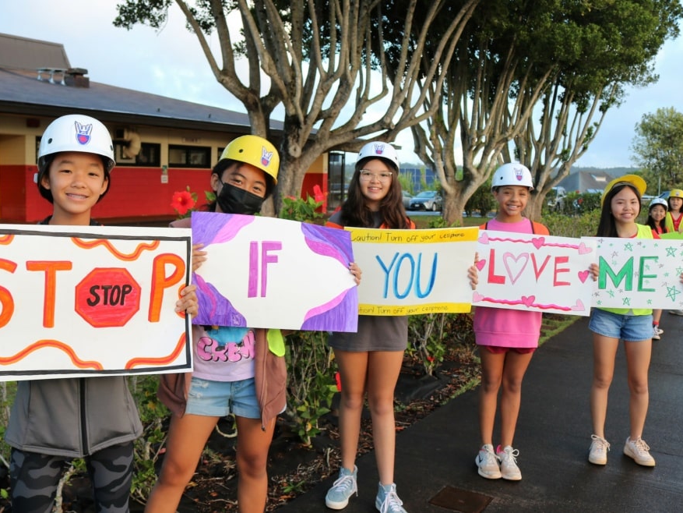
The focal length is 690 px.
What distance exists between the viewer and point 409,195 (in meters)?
50.6

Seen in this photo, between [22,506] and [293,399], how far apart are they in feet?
8.20

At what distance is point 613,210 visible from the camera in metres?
4.67

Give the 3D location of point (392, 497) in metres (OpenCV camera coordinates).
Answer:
(0.28, 1.30, 3.75)

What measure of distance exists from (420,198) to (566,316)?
3622cm

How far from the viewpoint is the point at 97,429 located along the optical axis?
2.50 meters

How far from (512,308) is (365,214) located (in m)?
1.15

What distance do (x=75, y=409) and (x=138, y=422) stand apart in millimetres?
258

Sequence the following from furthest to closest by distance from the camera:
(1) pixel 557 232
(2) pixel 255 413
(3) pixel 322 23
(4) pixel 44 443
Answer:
1. (3) pixel 322 23
2. (1) pixel 557 232
3. (2) pixel 255 413
4. (4) pixel 44 443

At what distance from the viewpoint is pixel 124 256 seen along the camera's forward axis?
2.66 m

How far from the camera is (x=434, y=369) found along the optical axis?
263 inches

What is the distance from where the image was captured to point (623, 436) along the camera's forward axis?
5.19 meters

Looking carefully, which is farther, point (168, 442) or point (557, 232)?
point (557, 232)

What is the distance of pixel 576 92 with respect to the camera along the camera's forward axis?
24.7 m

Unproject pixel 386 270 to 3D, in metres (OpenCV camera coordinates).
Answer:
(0.25, 0.08, 3.79)

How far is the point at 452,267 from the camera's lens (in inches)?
156

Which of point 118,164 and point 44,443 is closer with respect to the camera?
point 44,443

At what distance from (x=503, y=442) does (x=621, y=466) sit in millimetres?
875

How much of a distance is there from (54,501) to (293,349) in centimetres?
194

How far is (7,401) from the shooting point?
358 centimetres

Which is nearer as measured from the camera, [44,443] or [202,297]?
[44,443]

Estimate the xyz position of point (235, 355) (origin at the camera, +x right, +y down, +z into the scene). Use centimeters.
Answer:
(-45, 42, 293)

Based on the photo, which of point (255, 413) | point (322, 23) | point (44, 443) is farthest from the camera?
point (322, 23)
